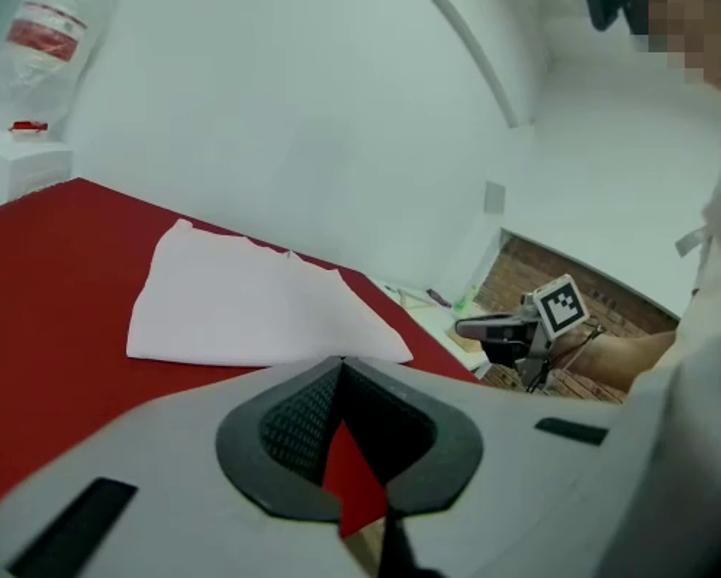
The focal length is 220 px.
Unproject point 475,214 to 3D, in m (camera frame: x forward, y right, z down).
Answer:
(1.390, 0.808, -0.494)

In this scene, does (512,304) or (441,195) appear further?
(512,304)

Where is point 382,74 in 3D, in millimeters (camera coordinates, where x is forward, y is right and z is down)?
(607, 107, -816)

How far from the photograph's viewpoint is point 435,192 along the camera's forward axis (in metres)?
1.083

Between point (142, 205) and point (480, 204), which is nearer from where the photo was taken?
point (142, 205)

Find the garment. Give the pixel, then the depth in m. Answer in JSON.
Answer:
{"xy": [254, 304], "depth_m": 0.380}

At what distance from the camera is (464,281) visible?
1467 mm

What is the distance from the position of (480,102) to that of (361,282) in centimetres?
125.8

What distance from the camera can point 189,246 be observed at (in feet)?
1.287

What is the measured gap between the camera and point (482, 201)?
4.484 feet

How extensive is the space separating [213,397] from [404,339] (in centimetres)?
59.3

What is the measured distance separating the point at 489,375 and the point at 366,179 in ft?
4.877

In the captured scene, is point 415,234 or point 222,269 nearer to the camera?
point 222,269

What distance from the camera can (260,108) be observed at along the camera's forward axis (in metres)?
0.489

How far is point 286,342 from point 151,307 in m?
0.207

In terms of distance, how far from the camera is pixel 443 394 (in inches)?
3.05

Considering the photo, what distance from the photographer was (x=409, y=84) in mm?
682

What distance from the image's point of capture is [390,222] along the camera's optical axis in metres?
1.022
